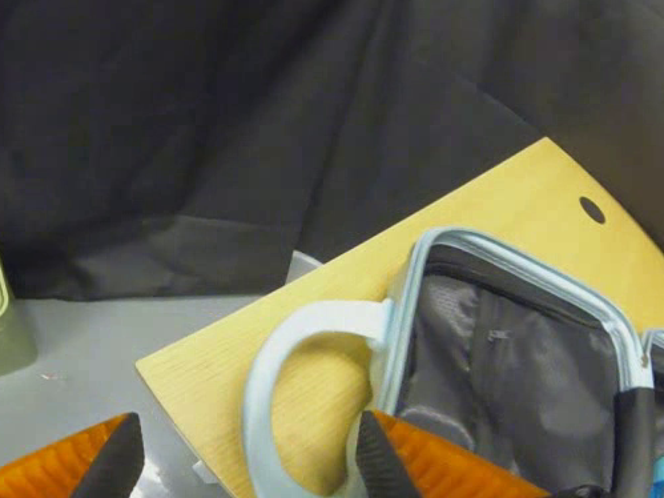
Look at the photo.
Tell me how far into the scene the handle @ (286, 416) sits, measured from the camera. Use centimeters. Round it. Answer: 22 cm.
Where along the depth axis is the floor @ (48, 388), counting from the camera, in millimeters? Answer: 769 mm.
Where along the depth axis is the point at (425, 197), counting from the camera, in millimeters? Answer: 869 mm.
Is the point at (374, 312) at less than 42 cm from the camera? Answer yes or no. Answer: Yes.
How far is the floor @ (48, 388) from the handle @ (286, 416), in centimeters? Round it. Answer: 86 cm.
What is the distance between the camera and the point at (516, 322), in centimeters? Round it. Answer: 30 cm.
